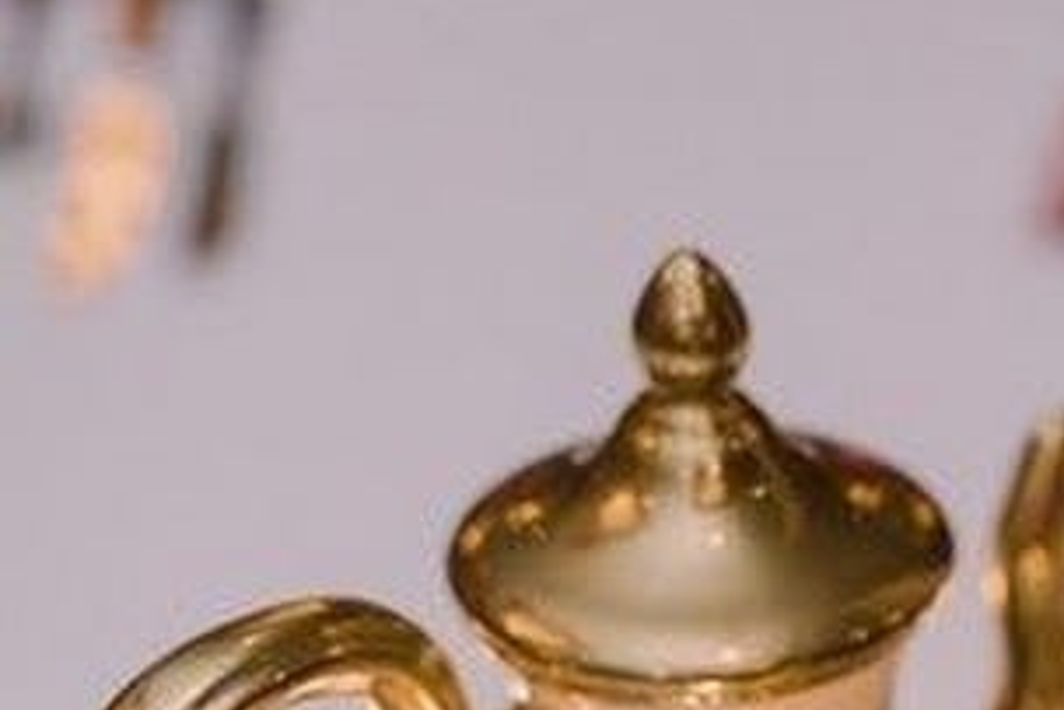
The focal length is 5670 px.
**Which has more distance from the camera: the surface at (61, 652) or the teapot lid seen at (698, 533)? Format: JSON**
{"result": "surface at (61, 652)"}

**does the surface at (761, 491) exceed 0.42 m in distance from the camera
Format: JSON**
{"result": true}

